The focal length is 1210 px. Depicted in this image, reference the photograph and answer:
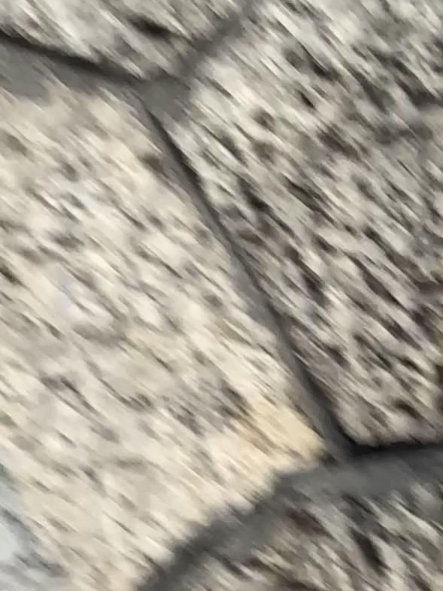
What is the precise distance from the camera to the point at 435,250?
36.9 inches

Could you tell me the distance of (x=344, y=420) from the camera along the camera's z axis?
0.91 metres

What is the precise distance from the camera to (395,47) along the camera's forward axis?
97 cm

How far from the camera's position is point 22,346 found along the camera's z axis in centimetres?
90

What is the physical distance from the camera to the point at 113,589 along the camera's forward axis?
87 cm

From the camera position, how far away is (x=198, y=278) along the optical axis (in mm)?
918

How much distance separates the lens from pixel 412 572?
884 mm

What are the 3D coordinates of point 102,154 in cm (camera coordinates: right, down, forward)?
(-9, -11, 93)

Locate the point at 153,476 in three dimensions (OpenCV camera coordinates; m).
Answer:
(-0.05, 0.13, 0.89)

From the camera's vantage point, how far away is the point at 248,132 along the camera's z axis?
37.1 inches

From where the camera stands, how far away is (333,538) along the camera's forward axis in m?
0.89
